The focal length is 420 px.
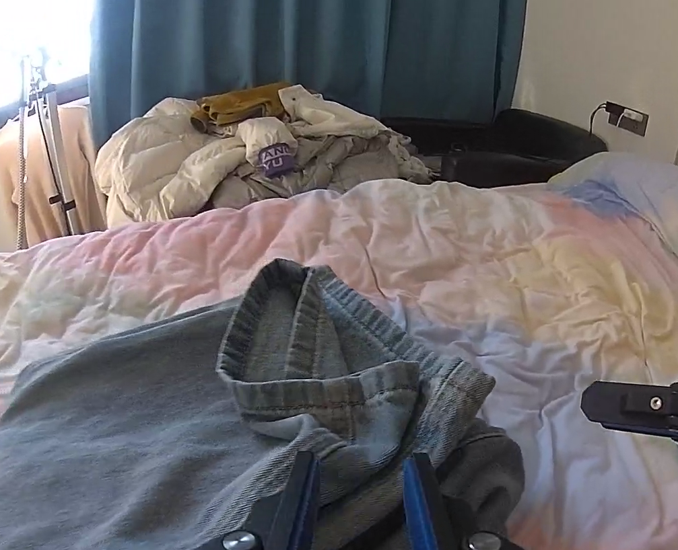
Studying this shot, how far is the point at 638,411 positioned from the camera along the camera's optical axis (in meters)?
0.13

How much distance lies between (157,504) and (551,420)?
1.046ft

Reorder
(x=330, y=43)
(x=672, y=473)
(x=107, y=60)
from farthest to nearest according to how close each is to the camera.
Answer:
(x=330, y=43), (x=107, y=60), (x=672, y=473)

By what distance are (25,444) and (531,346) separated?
1.493 feet

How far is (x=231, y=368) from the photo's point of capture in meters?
0.24

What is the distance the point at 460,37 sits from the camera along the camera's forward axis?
1.52 metres

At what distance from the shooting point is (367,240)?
545 mm

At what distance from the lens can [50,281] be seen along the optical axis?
44.3cm

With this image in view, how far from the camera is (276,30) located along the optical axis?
4.310 feet

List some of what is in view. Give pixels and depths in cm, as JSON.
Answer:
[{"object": "pastel quilt", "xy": [561, 304], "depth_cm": 47.1}]

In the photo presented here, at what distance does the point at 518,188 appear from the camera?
2.760ft

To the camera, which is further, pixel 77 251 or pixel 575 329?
pixel 77 251

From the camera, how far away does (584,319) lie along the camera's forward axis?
0.44m

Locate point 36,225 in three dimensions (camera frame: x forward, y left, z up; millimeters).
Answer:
(1178, 1067, 238)

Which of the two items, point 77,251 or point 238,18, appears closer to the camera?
point 77,251

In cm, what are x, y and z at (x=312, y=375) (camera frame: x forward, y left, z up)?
(24.0, 1.6, -6.0)

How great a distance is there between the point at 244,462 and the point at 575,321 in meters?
0.41

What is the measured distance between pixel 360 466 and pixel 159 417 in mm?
128
